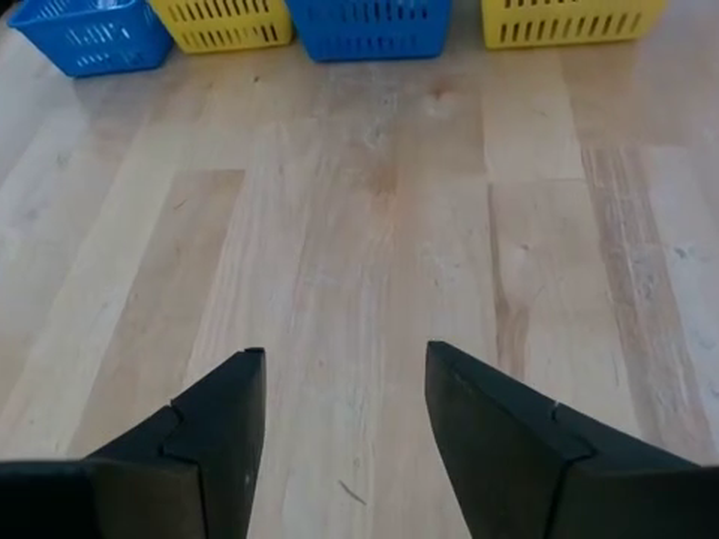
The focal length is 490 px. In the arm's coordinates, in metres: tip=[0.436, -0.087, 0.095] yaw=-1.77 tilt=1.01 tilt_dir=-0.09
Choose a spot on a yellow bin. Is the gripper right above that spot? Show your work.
Yellow bin: at (525, 23)
Going straight down, the gripper lands at: (368, 474)
Offset right in the image ~ 0.114 m
Offset up in the image ~ 0.236 m
Image right, in the arm's axes = (cos(yaw), sin(yaw)) = (cos(-1.77), sin(-1.77)) = (-0.198, -0.980)
Image up, in the arm's axes = (-sin(yaw), cos(yaw)) = (0.980, -0.198)
Move = offset right * image right + offset up * image up = 0.114 * (-0.198, -0.980) + 0.236 * (0.980, -0.198) = (0.209, -0.158) m
Goal = tip + move = (0.436, -0.087) + (0.209, -0.158) = (0.645, -0.245) m
Distance to move = sqrt(0.209**2 + (-0.158)**2) = 0.262 m
Lined up (within 0.02 m)? 0.262 >= 0.02, so no
